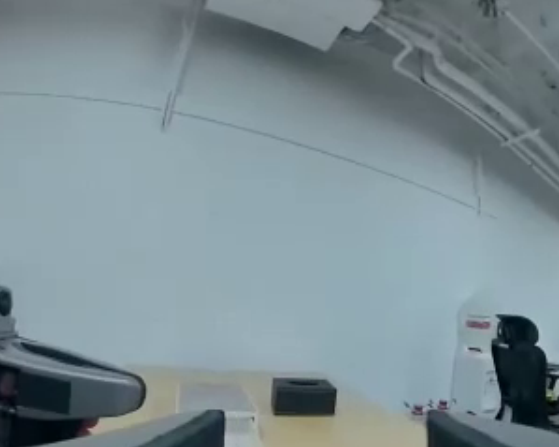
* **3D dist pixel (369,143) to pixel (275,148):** 2.3 feet
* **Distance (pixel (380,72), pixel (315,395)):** 8.0 feet
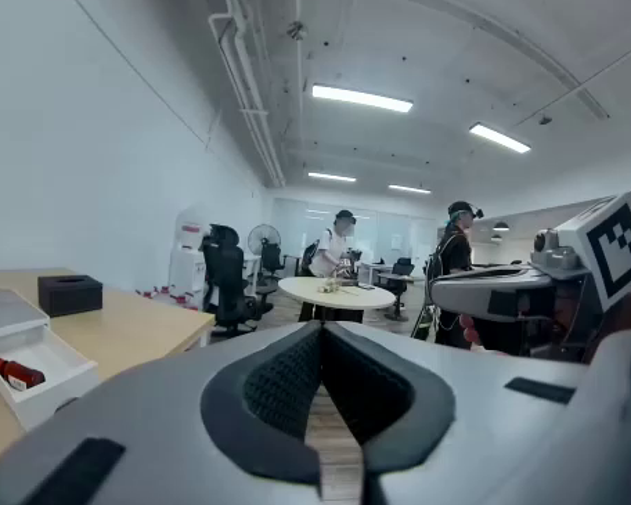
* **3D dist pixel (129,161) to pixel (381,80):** 10.5 feet
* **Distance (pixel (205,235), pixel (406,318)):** 10.9 feet
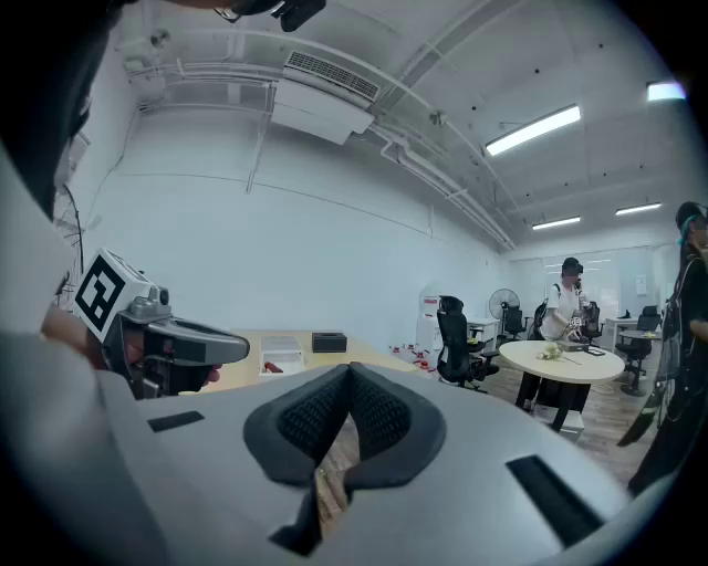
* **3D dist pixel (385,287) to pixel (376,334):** 1.9 feet
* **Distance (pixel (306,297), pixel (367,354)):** 2.8 feet
